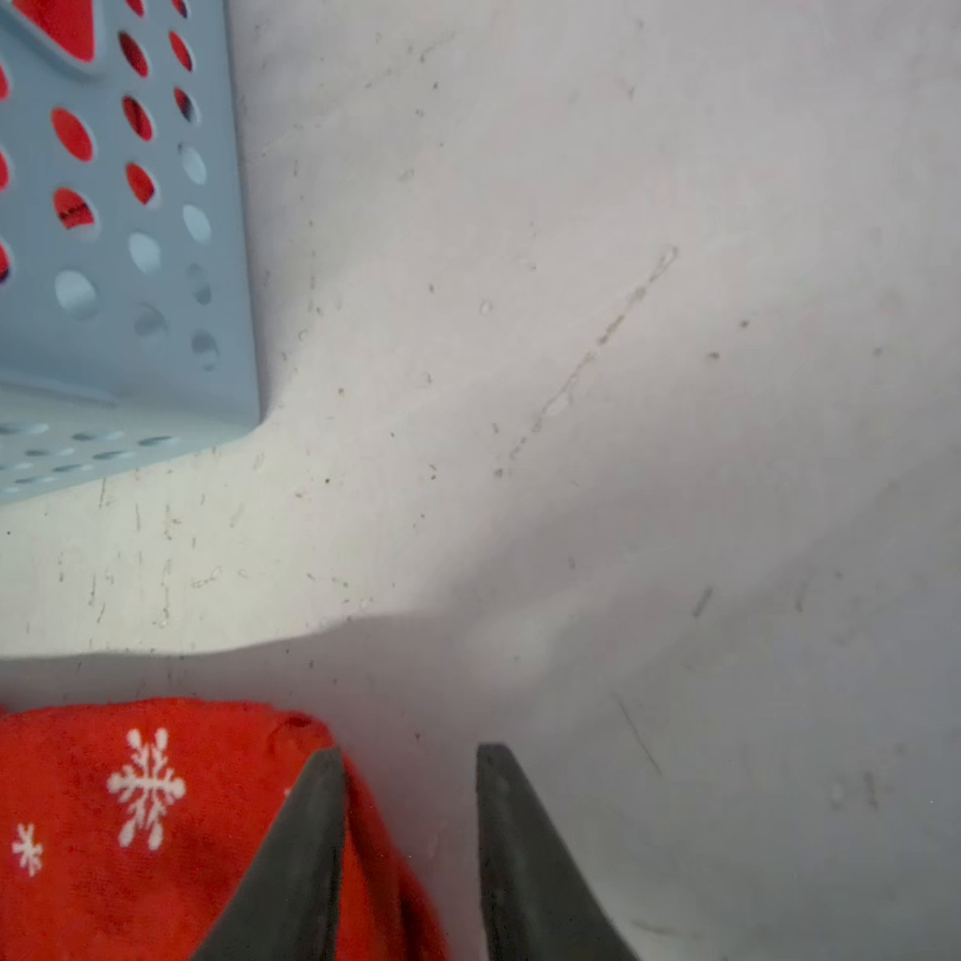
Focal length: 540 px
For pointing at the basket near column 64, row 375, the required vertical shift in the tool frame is up.
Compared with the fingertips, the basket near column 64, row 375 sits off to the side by 57 mm left.
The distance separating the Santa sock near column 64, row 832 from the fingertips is 97 mm.
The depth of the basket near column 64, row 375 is 89 mm.
